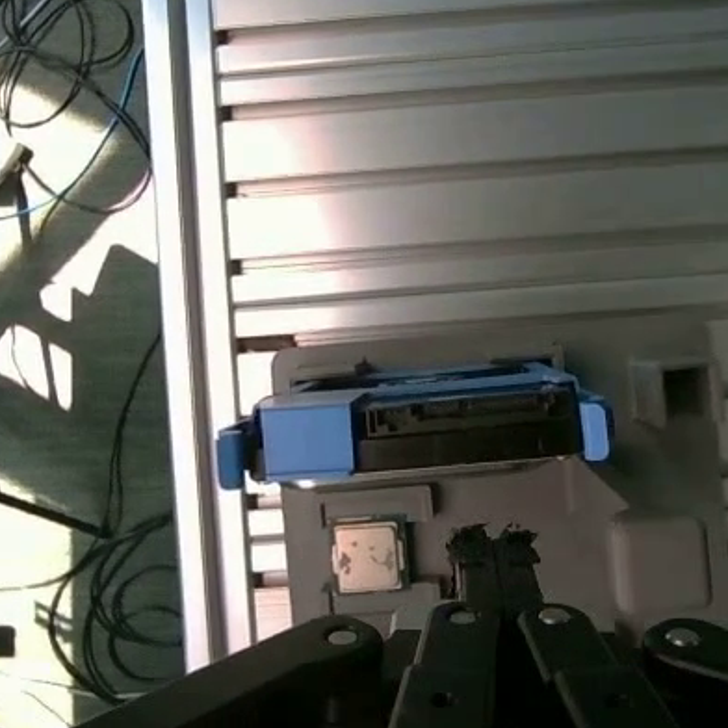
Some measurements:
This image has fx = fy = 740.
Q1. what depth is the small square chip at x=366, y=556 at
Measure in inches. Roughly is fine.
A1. Around 14 in

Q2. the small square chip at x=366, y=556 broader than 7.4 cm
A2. No

